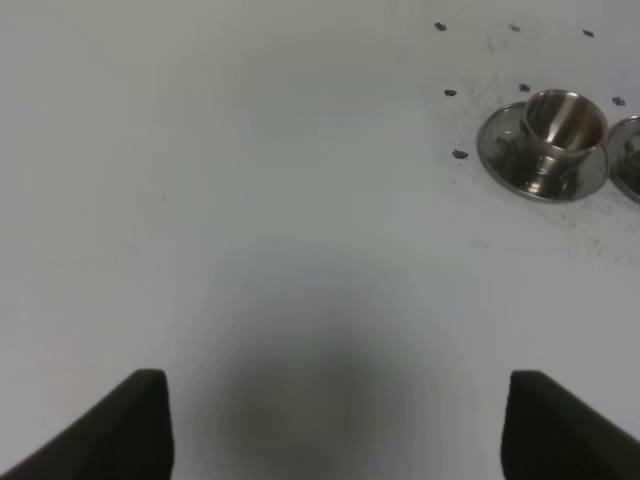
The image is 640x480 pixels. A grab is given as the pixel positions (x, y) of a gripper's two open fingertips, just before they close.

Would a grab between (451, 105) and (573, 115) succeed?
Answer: No

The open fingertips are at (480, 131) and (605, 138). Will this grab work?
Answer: Yes

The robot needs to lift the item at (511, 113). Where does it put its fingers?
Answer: [[490, 109], [608, 161]]

